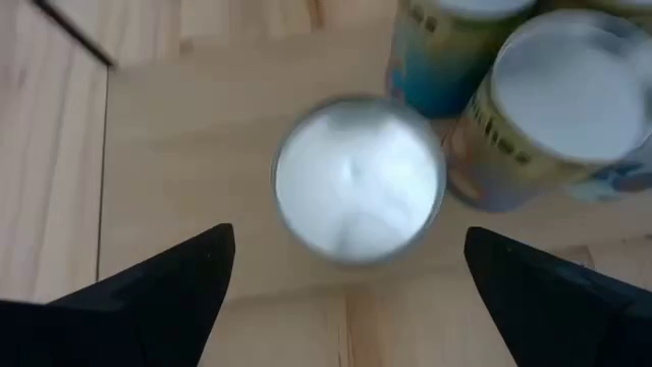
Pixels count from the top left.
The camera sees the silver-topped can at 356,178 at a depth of 13cm.
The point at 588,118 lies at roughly 13cm from the camera.
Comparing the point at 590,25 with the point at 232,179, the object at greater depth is the point at 232,179.
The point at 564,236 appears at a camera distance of 20cm.
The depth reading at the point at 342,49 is 25cm.
